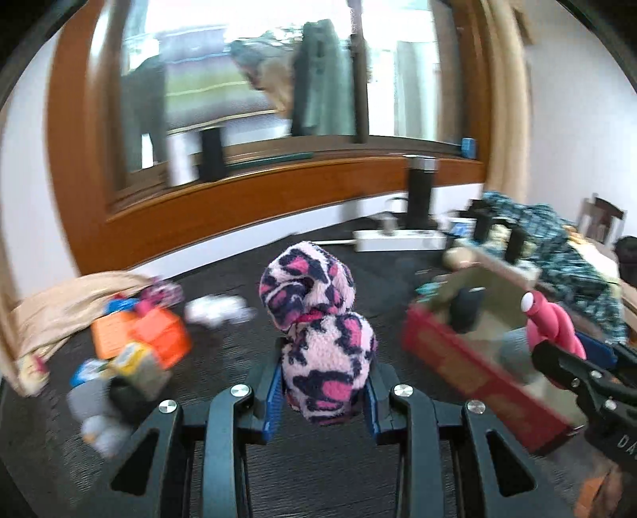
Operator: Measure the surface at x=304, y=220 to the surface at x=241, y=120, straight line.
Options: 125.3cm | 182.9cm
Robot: 125.3cm
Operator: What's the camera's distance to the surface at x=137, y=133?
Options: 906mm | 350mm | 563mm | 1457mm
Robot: 906mm
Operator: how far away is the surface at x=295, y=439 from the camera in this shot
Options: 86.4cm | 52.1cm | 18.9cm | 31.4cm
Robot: 18.9cm
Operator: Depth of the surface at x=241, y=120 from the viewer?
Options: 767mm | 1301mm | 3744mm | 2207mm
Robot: 1301mm
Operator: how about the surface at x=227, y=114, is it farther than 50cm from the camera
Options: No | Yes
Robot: Yes
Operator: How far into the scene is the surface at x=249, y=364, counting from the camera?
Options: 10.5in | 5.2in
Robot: 10.5in
